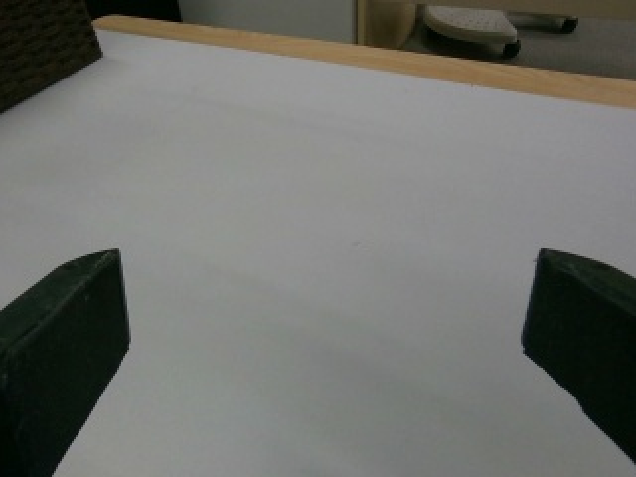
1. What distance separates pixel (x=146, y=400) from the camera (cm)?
It's roughly 20.0 cm from the lens.
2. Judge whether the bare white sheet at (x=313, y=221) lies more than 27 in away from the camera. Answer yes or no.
No.
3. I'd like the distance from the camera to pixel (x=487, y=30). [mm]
That's 1614 mm.
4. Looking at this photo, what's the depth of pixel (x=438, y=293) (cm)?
Estimated at 23.6 cm.
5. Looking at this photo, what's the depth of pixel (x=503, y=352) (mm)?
Pixel (x=503, y=352) sits about 210 mm away.
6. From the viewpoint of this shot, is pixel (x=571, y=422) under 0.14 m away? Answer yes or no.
No.
